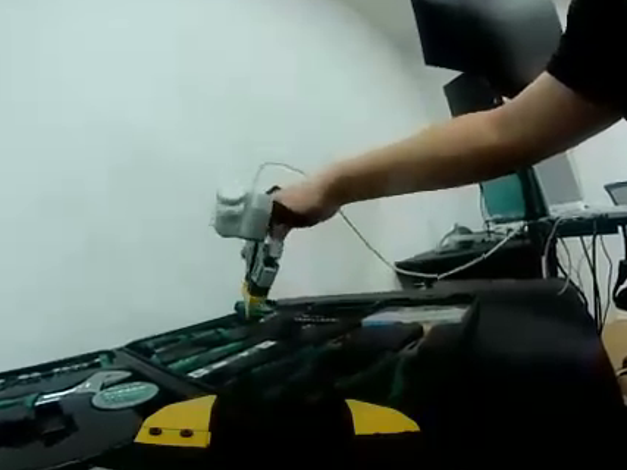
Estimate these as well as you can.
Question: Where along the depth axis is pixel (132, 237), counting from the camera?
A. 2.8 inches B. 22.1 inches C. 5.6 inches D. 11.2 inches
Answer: B

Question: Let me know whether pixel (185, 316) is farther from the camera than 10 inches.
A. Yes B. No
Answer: A

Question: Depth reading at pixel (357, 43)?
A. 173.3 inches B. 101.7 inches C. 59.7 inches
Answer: C

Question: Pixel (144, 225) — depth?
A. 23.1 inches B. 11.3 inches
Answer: A

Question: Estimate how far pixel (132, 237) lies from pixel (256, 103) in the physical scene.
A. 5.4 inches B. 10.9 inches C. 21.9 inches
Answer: C

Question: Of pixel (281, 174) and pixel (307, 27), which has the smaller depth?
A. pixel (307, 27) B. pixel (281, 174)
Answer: B

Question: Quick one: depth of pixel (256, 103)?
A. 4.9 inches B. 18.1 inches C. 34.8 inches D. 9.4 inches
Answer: C

